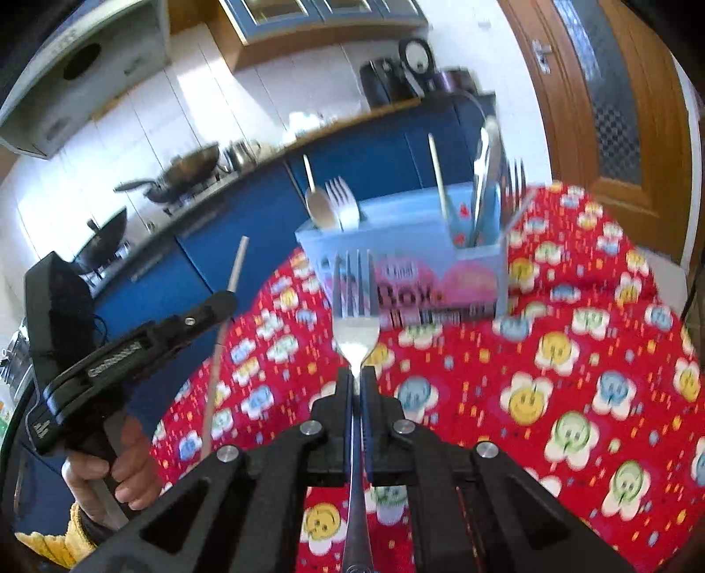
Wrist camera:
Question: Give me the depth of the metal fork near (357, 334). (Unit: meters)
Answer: 0.136 meters

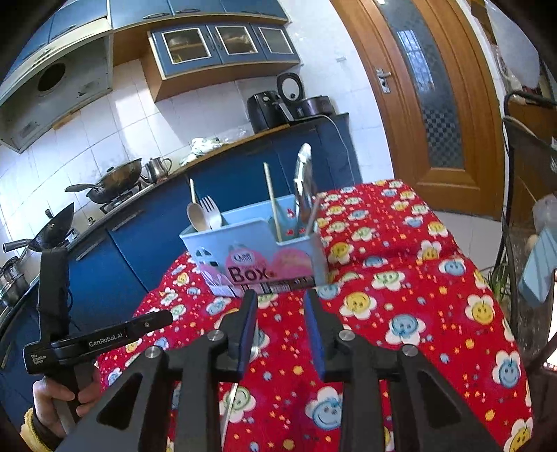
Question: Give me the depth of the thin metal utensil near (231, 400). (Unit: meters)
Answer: 0.158 meters

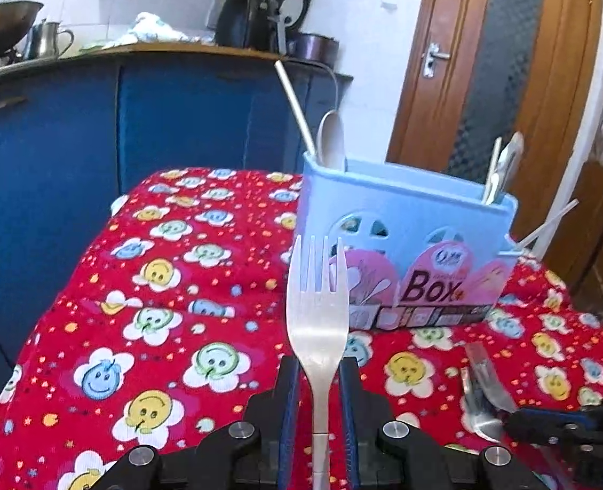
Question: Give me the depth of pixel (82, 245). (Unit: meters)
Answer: 0.579 meters

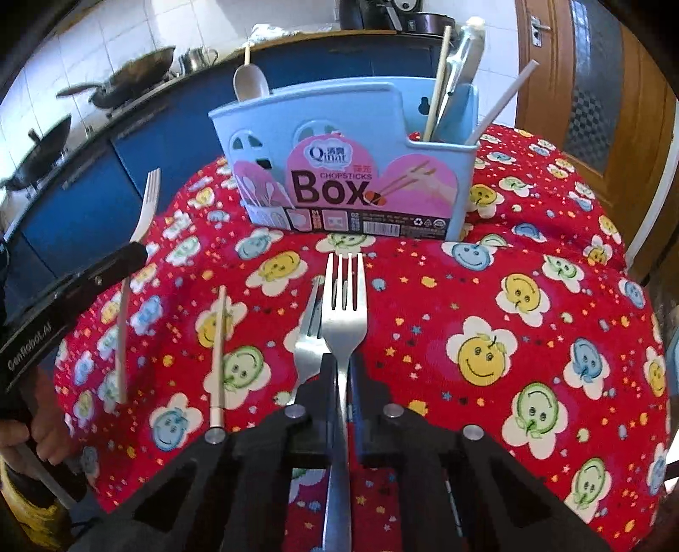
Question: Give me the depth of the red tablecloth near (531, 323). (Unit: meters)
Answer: 0.119 meters

